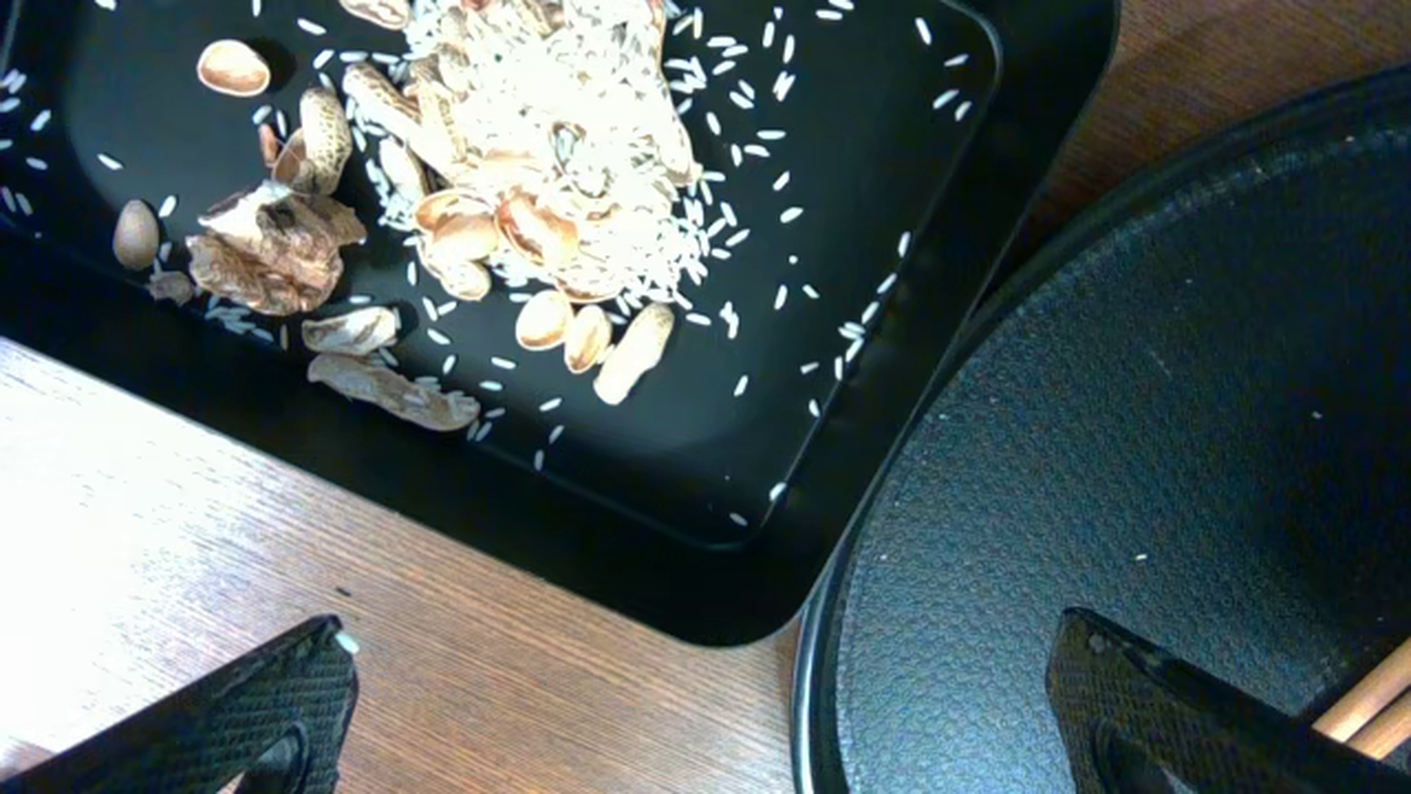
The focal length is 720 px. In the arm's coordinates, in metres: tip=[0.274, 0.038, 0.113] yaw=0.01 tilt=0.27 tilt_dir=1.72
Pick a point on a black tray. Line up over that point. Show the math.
Black tray: at (614, 521)
Going straight down, the gripper lands at: (719, 435)
Offset right in the picture: about -0.031 m
Offset up in the picture: about -0.027 m
Picture right, in the arm's axes = (cos(yaw), sin(yaw)) = (cos(0.01), sin(0.01)) = (1.000, 0.010)
Picture up, in the arm's axes = (-sin(yaw), cos(yaw)) = (-0.010, 1.000)
Move = offset right * picture right + offset up * picture up = -0.031 * (1.000, 0.010) + (-0.027) * (-0.010, 1.000) = (-0.031, -0.027) m
Target = tip + move = (0.274, 0.038) + (-0.031, -0.027) = (0.243, 0.011) m
Length of the move = sqrt((-0.031)^2 + (-0.027)^2) = 0.041 m
Lined up to begin with (within 0.02 m)? 0.041 >= 0.02, so no
